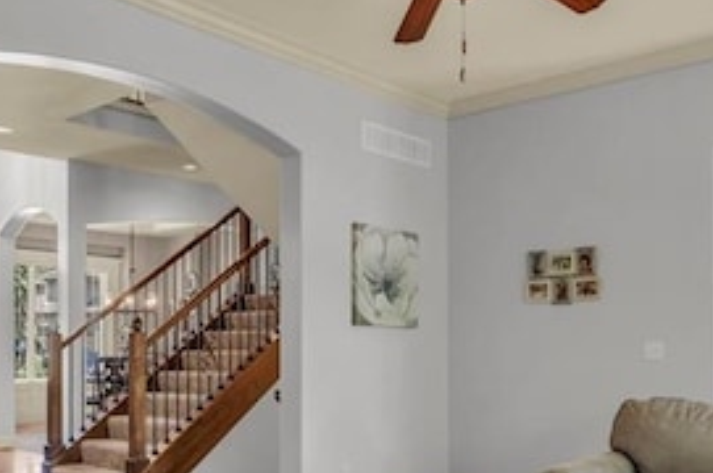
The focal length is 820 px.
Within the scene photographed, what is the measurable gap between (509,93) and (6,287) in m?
6.16

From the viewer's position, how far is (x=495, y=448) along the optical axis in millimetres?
5849

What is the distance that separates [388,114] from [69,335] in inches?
152

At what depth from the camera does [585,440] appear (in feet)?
17.9

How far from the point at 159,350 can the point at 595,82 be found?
4.46 meters

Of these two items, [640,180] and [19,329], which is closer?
[640,180]

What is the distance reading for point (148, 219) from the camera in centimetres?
916

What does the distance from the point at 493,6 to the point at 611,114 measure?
4.88 feet

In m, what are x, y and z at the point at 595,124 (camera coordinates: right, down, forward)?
(1.61, -0.73, 5.69)

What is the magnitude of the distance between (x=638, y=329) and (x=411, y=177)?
193 centimetres

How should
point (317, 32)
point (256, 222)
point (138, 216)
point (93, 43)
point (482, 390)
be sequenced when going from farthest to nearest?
point (138, 216) → point (256, 222) → point (482, 390) → point (317, 32) → point (93, 43)

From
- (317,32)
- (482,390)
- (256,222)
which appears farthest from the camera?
(256,222)

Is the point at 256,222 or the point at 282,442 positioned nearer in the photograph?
the point at 282,442

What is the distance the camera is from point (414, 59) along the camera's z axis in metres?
5.43

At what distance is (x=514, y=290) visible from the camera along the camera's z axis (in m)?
5.93

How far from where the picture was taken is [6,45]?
149 inches

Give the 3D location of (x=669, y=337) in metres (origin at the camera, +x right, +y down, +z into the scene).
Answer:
(1.98, 0.66, 5.19)

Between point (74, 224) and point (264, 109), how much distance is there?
4.44m

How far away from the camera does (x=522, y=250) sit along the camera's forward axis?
5.93 m

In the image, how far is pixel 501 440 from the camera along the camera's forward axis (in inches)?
229

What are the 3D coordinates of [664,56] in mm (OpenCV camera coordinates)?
(1929, -1105, 5361)

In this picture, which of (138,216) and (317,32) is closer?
(317,32)

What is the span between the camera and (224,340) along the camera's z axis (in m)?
7.27
